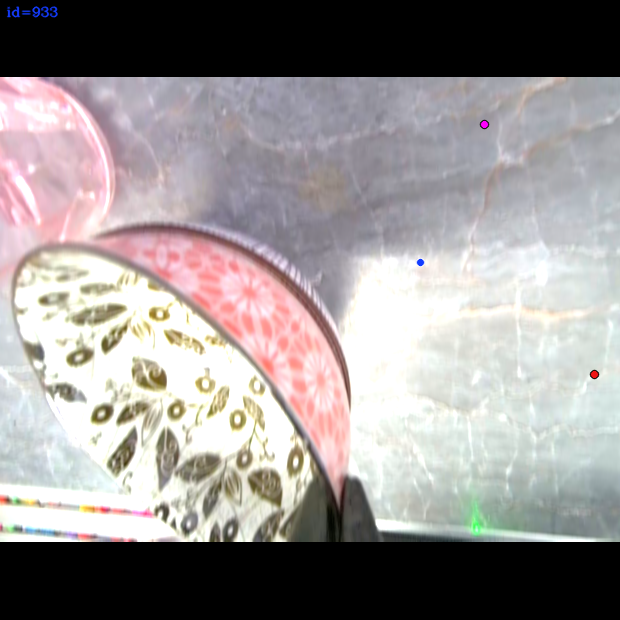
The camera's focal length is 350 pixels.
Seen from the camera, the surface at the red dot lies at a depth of 16.4 cm.
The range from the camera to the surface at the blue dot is 15.5 cm.
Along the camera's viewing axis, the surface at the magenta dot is 13.0 cm out.
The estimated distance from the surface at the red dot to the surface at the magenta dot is 12.5 cm.
